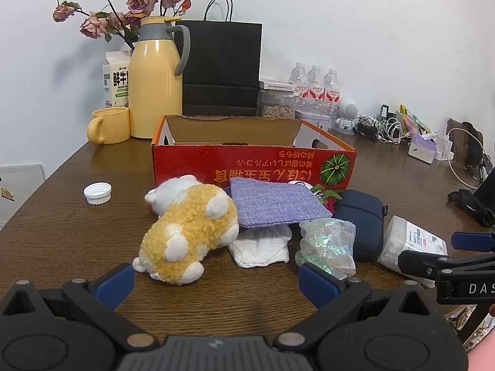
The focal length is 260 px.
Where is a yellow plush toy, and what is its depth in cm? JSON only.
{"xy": [189, 235], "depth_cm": 21.1}
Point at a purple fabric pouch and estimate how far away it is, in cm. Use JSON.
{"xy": [276, 204], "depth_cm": 26.9}
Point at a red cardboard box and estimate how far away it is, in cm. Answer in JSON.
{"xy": [253, 164], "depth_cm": 36.5}
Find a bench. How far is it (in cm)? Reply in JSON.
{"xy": [46, 233], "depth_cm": 26.9}
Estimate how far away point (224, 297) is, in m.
0.213
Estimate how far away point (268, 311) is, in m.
0.200
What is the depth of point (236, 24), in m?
0.603
